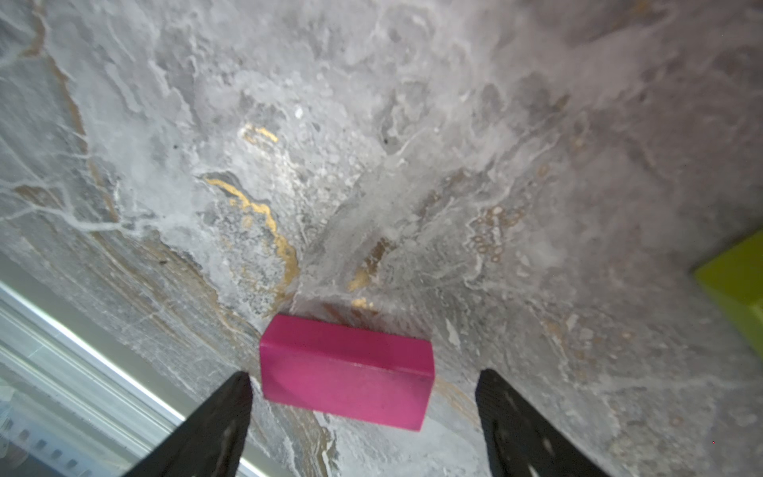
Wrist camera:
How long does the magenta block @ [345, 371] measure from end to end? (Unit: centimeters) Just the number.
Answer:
5.9
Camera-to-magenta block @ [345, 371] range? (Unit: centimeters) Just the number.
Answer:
8.9
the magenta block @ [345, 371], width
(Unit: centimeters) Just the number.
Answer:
3.1
